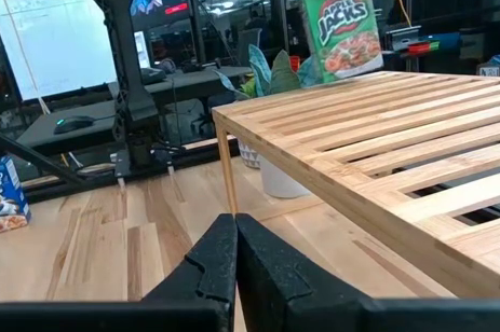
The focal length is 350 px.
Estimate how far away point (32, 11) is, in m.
3.283
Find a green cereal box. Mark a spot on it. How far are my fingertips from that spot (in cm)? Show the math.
Where the fingertips would meet: pixel (238, 226), depth ~ 10.9 cm
Green cereal box: pixel (340, 16), depth ~ 41.7 cm
Forward = object depth - fingertip depth = 41.7 - 10.9 = 30.8 cm
Right of the fingertips ~ 15.2 cm
Down from the fingertips ~ -19.8 cm
Straight-line distance = sqrt(forward**2 + right**2 + down**2) = sqrt(30.8**2 + 15.2**2 + (-19.8)**2) = 39.6 cm
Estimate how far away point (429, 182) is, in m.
0.173
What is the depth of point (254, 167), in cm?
70.4
